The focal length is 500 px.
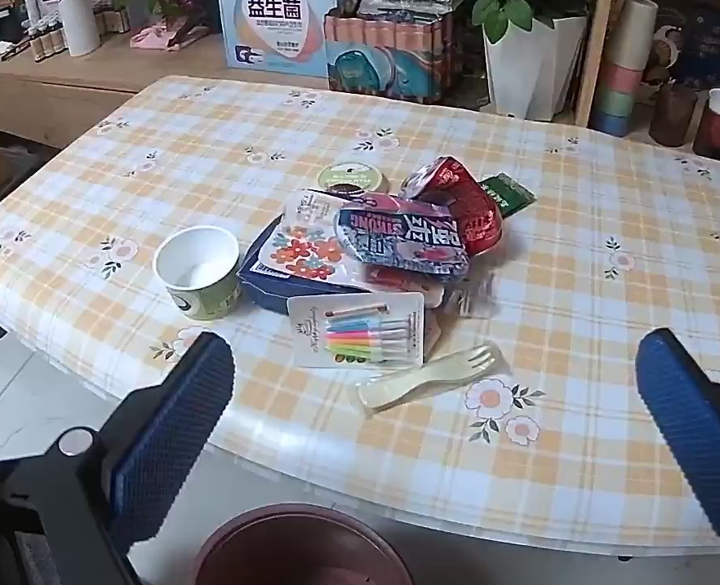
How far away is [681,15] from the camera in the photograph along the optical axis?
64.8cm

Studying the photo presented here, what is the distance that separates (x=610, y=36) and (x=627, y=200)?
0.267m

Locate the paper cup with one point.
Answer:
(197, 272)

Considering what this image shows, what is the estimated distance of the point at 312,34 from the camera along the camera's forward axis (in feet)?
2.763

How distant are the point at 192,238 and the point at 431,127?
39.2 centimetres

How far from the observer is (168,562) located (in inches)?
29.45

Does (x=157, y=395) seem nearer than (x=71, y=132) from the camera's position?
Yes

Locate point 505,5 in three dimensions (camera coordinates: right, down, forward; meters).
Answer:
(0.187, -0.378, 0.568)

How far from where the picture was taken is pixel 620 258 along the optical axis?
1.638ft

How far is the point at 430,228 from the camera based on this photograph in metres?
0.453

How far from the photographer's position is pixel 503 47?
2.193 feet

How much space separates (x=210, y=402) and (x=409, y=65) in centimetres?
74.1

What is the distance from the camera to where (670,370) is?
0.090m

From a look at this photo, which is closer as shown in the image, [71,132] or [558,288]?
[558,288]

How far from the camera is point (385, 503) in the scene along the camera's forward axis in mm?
362

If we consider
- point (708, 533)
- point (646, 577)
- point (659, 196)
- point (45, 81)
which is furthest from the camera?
point (45, 81)

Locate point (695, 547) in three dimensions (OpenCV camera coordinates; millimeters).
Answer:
(247, 219, 297)

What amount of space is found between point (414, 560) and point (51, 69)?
1.442 meters
